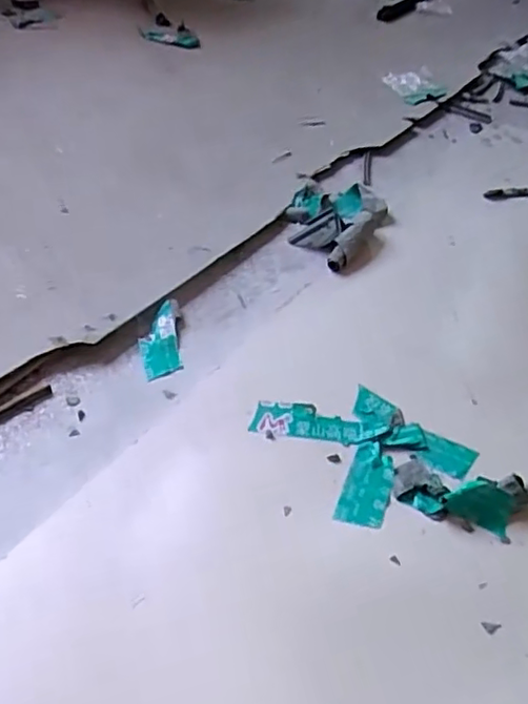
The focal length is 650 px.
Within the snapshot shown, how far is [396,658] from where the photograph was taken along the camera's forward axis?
486 mm

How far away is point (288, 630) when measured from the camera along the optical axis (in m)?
0.497

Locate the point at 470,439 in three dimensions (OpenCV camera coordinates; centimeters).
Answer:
(20.8, 8.8, 65.2)

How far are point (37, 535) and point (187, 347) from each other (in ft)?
0.844

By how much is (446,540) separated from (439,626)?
0.080 m

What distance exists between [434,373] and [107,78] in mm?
821

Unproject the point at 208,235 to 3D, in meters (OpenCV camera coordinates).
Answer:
(-0.071, -0.150, 0.833)

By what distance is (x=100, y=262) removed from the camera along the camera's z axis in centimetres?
78.4

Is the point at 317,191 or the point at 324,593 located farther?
the point at 317,191

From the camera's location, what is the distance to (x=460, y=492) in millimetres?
579

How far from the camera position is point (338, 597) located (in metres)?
0.516

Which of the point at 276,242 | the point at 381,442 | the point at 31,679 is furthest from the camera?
the point at 276,242

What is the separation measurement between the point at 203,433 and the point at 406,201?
56.9 centimetres

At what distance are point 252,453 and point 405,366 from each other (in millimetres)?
208

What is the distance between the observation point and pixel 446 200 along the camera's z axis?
39.88 inches

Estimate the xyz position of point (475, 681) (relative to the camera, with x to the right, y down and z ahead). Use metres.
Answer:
(0.157, 0.243, 0.483)

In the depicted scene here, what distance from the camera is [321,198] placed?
952 millimetres

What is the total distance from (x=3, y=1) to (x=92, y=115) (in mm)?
675

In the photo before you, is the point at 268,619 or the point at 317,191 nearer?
the point at 268,619

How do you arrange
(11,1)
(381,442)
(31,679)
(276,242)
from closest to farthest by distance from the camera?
1. (31,679)
2. (381,442)
3. (276,242)
4. (11,1)

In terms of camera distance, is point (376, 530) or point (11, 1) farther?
point (11, 1)

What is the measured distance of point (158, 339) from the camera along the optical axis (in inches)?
27.97

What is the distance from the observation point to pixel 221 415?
0.643 meters
